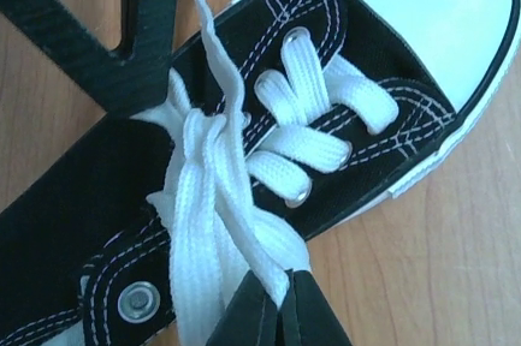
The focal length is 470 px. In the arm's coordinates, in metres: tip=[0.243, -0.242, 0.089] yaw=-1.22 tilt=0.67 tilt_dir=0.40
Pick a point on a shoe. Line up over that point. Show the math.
Shoe: pixel (357, 61)
Spot straight below the gripper: (280, 299)
Gap right in the picture ≈ 0.023 m
Gap up in the picture ≈ 0.065 m
Picture right, in the arm's axes = (cos(yaw), sin(yaw)) = (cos(-1.22), sin(-1.22)) = (0.344, -0.939)
Picture up, in the arm's axes = (-sin(yaw), cos(yaw)) = (0.939, 0.344)
Move = gap right * picture right + gap up * picture up = 0.023 * (0.344, -0.939) + 0.065 * (0.939, 0.344) = (0.069, 0.001) m
New position = tip + move = (0.243, -0.242) + (0.069, 0.001) = (0.312, -0.241) m
Length of the move = sqrt(0.069^2 + 0.001^2) = 0.069 m
Lined up already (within 0.02 m)? 0.069 >= 0.02, so no
